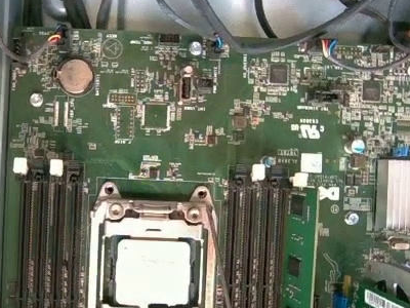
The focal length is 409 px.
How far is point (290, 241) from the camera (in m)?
0.234
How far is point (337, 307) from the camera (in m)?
0.240
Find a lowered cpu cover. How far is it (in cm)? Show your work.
Location: (150, 214)
Endpoints: (88, 267), (218, 271)
Apparent size = √((218 − 88)² + (271 − 267)²) = 130 px
Real size ≈ 7.8 cm
Depth = focal length × real size ÷ apparent size = 409 × 7.8 ÷ 130 = 24.5 cm
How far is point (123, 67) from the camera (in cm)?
24.6
